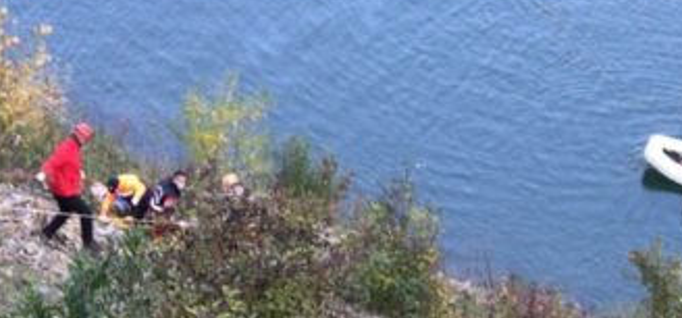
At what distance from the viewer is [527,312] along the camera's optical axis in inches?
828

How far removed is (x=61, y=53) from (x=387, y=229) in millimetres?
13717

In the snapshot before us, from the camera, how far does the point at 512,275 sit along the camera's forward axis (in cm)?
2485

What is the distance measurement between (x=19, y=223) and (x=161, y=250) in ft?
25.2

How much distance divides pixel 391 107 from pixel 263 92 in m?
2.76

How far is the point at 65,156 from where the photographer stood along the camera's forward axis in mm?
15998

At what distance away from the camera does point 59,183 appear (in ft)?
53.0

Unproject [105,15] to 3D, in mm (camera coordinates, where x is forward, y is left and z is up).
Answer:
(32687, 5182, 3147)

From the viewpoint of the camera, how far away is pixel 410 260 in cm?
1869

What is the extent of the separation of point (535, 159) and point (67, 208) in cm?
1422

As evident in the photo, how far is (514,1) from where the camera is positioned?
33259 mm

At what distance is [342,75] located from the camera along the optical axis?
3084 centimetres

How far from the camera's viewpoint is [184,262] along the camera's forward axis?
379 inches

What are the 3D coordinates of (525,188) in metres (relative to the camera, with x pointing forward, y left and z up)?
(28.25, -3.50, -0.56)

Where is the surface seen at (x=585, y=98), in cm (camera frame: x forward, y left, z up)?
(3043, -500, 123)

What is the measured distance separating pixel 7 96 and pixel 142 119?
7880 millimetres

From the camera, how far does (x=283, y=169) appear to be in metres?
23.5
